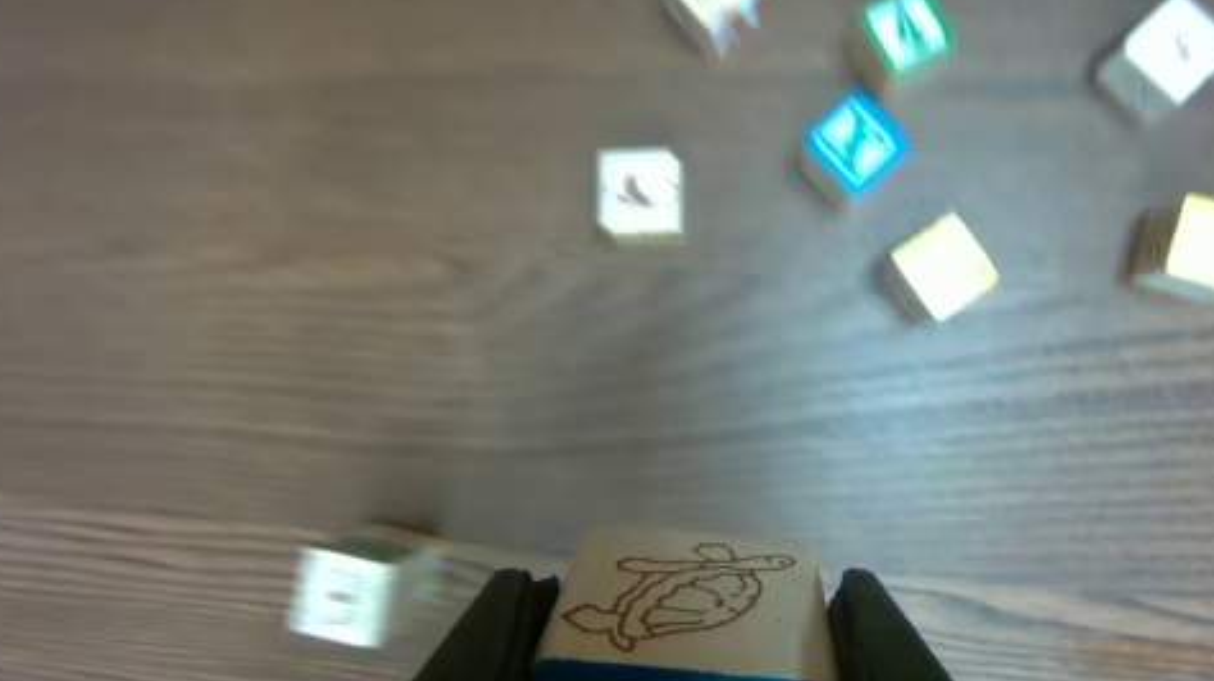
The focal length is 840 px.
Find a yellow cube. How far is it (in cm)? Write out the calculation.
Position in the image: (1202, 239)
Endpoints: (1186, 298), (1210, 199)
Size in the image = √((1210 - 1186)² + (298 - 199)²) = 102 px
Physical size ≈ 3.8 cm
Distance from the camera = focal length · physical size / size in the image = 840 · 3.8 / 102 = 31.3 cm
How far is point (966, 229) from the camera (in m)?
0.348
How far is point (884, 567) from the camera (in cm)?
33.9
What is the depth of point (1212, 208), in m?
0.309
